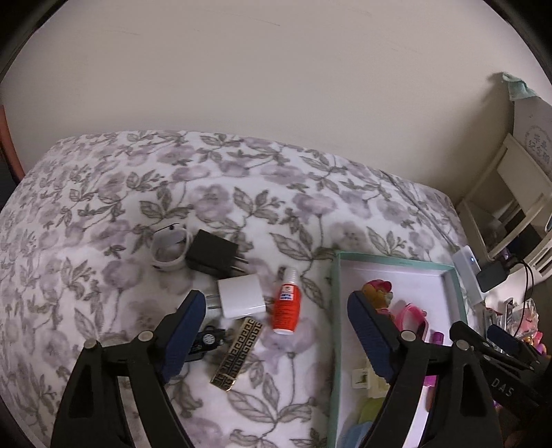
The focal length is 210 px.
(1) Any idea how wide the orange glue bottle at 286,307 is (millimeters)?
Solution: 29 mm
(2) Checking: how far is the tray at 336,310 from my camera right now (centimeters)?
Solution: 21.1 cm
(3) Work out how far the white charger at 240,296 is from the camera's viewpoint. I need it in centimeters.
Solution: 20.1 cm
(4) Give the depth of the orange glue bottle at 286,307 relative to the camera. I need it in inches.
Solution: 8.2 in
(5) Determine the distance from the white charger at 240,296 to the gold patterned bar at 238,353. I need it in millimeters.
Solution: 57 mm
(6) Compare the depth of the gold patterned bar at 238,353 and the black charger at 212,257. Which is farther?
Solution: the black charger
